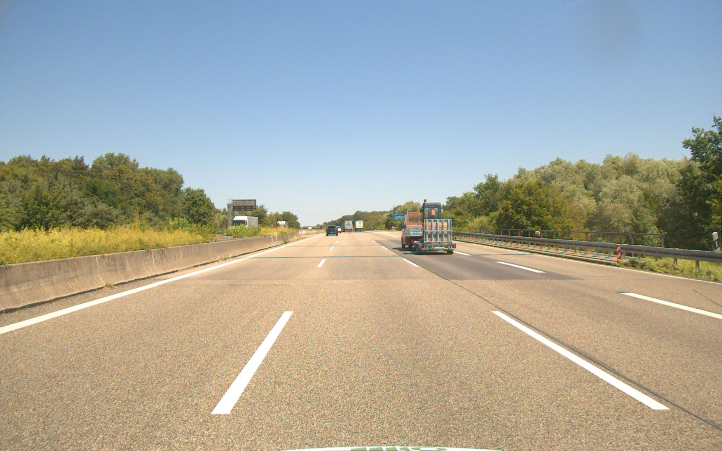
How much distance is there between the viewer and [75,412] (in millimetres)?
5039

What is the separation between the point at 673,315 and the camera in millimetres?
10716

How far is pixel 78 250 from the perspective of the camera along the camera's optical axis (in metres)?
14.3

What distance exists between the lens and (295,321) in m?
9.83

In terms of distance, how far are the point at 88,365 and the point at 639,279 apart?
15310mm

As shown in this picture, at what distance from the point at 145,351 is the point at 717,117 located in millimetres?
29032

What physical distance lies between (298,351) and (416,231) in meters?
28.9

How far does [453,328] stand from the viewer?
30.3 feet

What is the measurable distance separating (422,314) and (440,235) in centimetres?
2136

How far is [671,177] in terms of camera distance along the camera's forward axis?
30.4 meters

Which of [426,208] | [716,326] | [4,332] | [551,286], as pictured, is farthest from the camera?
[426,208]

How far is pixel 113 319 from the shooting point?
10114 mm

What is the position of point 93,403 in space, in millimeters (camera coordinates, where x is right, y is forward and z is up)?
(-2383, 5286, -1504)

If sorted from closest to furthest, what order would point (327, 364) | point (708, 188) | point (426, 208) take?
point (327, 364) → point (708, 188) → point (426, 208)

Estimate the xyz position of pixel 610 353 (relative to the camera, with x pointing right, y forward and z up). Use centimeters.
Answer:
(300, 749, -154)

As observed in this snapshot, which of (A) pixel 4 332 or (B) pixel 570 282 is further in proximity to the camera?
(B) pixel 570 282

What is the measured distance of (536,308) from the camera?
11538 mm

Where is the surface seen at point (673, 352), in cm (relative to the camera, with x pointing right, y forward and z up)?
(381, 754, -155)

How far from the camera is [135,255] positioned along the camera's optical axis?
17386 millimetres

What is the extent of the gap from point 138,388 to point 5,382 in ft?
4.73

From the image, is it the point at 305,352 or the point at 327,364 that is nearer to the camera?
the point at 327,364

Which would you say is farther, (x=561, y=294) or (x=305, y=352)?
(x=561, y=294)

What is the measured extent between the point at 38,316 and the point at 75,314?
563 mm
